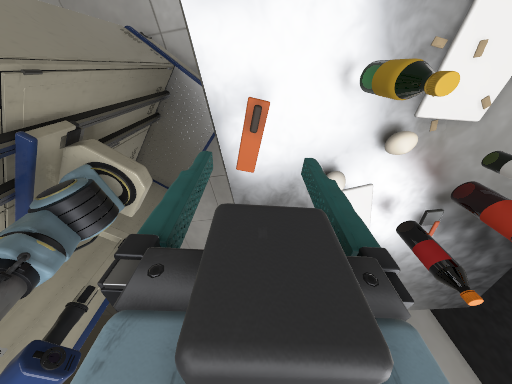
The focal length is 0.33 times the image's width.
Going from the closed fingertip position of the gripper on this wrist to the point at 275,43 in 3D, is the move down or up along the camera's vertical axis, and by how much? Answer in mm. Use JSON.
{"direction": "up", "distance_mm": 255}

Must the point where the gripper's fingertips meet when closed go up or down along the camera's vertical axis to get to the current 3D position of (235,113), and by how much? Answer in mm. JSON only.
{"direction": "up", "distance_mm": 153}

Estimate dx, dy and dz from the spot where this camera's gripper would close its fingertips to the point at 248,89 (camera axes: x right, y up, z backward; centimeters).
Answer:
(-1.8, 19.2, -22.5)

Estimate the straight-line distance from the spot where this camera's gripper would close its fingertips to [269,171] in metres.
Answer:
0.339

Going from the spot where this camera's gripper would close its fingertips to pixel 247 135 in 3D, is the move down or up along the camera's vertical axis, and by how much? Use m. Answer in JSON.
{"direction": "up", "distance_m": 0.109}

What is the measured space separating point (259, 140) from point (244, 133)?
0.130ft

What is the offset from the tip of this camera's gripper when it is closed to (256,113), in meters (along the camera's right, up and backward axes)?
(-0.001, 0.143, -0.229)

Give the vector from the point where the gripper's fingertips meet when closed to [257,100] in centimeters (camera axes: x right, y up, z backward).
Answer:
(0.1, 17.1, -23.0)

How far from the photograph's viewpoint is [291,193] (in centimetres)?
54.4

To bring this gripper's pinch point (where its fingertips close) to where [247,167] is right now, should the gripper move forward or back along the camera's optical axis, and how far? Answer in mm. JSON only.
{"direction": "forward", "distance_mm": 321}

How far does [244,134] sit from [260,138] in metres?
0.039

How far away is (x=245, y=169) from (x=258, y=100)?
0.557 feet

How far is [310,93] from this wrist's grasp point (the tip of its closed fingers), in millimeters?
316

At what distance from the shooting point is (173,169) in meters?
1.275

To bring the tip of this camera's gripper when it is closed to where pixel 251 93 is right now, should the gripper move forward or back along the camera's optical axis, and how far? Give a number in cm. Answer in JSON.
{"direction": "forward", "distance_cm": 23.0}

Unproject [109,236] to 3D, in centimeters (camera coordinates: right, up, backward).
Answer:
(-50.9, -15.5, -63.8)

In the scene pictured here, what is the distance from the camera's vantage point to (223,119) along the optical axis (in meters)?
0.427

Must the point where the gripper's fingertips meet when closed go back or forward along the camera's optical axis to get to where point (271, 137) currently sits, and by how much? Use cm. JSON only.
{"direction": "forward", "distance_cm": 28.3}

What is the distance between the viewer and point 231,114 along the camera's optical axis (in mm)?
420

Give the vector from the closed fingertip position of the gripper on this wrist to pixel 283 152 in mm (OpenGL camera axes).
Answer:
(69, 75, -305)
